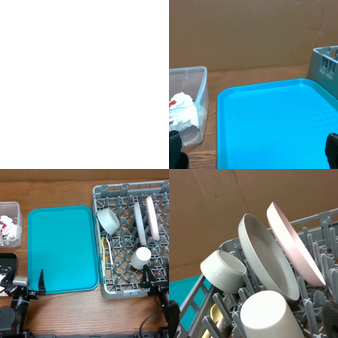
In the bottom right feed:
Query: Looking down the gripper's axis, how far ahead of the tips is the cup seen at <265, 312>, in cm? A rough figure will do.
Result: ~5 cm
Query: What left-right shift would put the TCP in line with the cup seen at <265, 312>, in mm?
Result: right by 16 mm
